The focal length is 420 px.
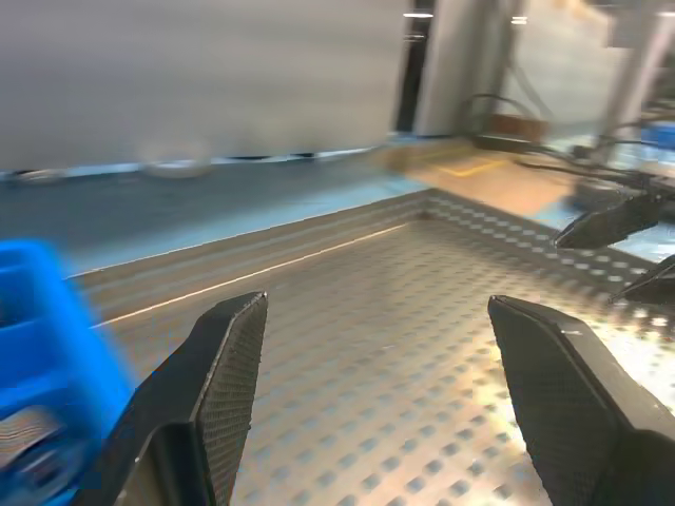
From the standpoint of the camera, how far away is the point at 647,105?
2.804 ft

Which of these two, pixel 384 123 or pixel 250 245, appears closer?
pixel 250 245

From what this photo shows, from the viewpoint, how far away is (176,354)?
7.4 cm

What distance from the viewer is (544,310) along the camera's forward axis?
9.1 centimetres

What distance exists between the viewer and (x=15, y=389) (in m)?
0.19

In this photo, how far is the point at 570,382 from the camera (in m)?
0.07

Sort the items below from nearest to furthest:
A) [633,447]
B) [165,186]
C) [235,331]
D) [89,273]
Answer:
[633,447]
[235,331]
[89,273]
[165,186]

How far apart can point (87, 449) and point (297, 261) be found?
0.24 meters

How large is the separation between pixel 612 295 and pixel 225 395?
413 mm

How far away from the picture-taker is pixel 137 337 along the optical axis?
265 mm

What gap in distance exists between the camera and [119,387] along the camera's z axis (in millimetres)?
160

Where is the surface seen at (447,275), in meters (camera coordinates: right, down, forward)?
(0.101, 0.017, 0.388)

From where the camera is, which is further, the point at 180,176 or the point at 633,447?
the point at 180,176

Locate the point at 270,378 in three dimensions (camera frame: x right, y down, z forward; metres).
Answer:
(-0.040, 0.071, 0.245)

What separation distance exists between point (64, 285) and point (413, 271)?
0.899 ft

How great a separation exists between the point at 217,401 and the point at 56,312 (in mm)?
171

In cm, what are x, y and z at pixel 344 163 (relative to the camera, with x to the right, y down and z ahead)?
(1.0, -16.5, 72.8)

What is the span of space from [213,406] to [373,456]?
15.8cm

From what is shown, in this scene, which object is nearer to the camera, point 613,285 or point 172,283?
point 172,283

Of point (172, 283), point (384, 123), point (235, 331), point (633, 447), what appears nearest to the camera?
point (633, 447)

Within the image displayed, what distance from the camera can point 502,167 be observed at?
80.6 centimetres

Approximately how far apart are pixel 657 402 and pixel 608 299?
364mm

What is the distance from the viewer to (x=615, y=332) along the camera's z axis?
32.4cm
